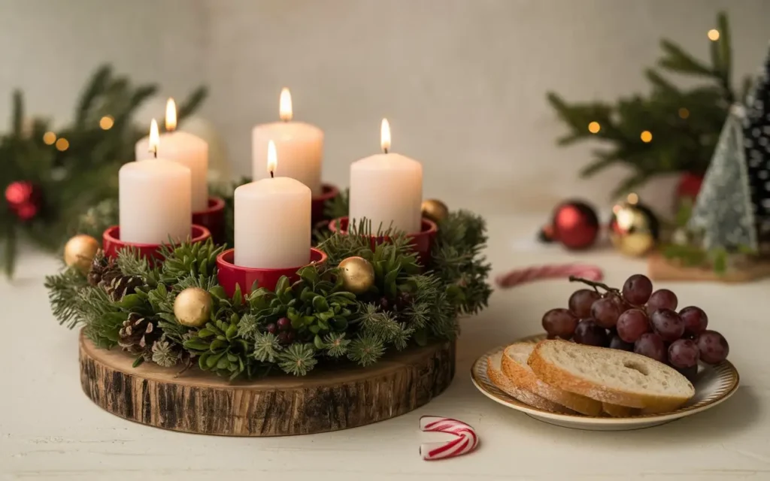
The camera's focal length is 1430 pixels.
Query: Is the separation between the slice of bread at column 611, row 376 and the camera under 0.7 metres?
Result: no
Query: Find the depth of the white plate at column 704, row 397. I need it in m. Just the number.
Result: 1.168
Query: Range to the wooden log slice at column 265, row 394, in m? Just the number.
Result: 1.134
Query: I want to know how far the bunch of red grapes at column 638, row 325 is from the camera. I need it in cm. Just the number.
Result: 120.2
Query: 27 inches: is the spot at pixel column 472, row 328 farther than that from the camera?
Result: yes
